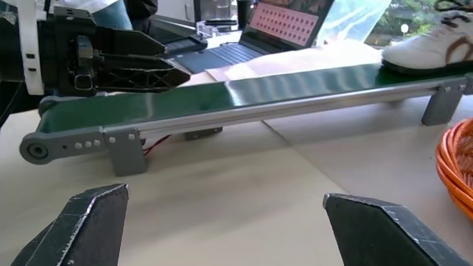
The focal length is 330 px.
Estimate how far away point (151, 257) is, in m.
0.299
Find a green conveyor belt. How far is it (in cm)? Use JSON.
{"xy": [323, 86], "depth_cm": 40.3}
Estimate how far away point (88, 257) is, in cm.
6.8
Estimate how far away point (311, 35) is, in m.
0.821
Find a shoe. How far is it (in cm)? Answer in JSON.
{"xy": [444, 49], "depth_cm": 41.8}
